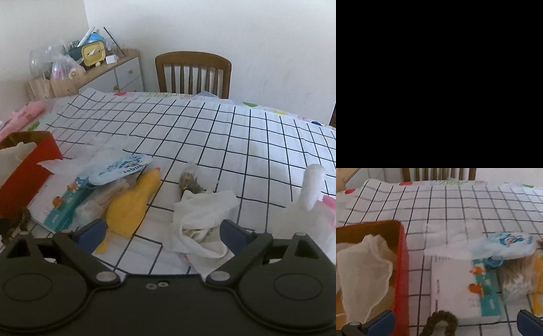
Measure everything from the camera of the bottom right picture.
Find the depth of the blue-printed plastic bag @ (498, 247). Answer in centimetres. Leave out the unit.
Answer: 27.5
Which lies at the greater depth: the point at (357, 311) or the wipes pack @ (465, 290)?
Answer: wipes pack @ (465, 290)
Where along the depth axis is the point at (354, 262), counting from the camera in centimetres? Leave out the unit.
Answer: 19.9
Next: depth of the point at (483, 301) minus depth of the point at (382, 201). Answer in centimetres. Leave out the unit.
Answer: -24.5
